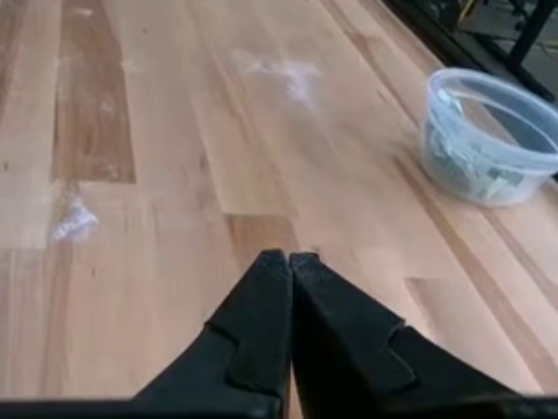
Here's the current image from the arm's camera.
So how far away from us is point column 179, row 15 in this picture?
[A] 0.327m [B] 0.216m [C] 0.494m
C

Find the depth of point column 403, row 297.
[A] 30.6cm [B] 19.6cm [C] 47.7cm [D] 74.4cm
A

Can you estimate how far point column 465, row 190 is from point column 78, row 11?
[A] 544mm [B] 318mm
B

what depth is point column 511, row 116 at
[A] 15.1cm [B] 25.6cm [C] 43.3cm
C

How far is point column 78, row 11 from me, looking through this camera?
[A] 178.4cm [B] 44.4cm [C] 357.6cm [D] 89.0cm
B

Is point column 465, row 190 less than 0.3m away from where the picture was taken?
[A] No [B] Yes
A

